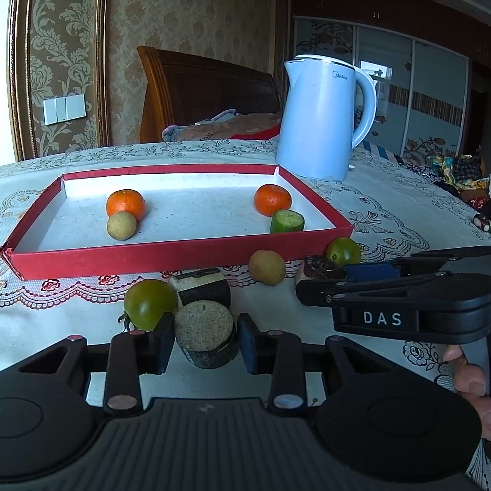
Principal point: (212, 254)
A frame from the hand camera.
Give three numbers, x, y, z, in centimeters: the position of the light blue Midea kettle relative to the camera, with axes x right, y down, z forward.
(19.9, -19.8, 45.2)
